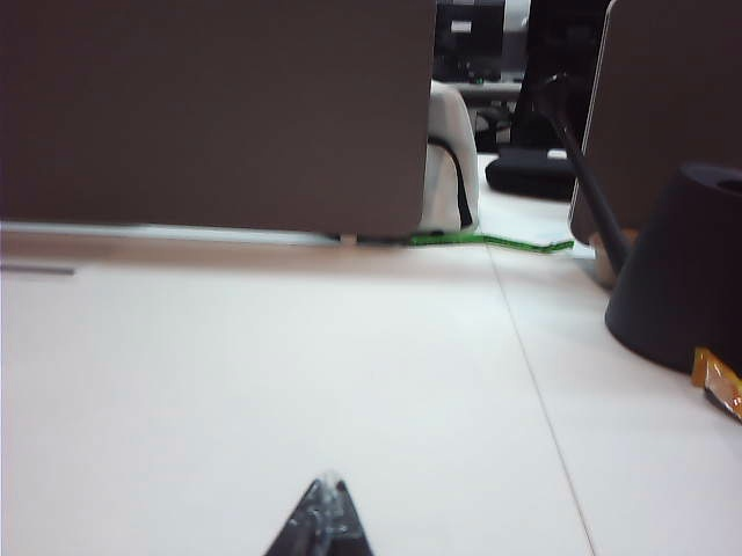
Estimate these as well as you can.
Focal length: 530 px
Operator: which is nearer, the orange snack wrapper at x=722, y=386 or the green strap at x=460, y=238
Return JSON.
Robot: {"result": "orange snack wrapper"}
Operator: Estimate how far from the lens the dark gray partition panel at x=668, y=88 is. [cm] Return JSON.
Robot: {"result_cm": 60.3}
